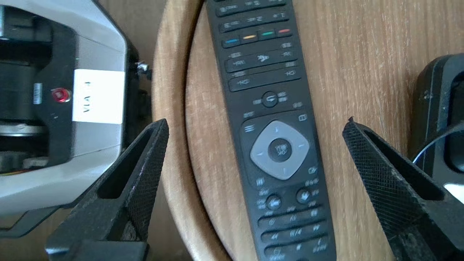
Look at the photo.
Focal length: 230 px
Is the label over 16 centimetres across?
a) Yes
b) No
b
Which side of the image would the label move toward on its way to the black TV remote, the left or the right?
a) right
b) left
a
For the label to reach the black TV remote, which depth direction relative to the camera is needed: farther or closer?
a) closer
b) farther
a
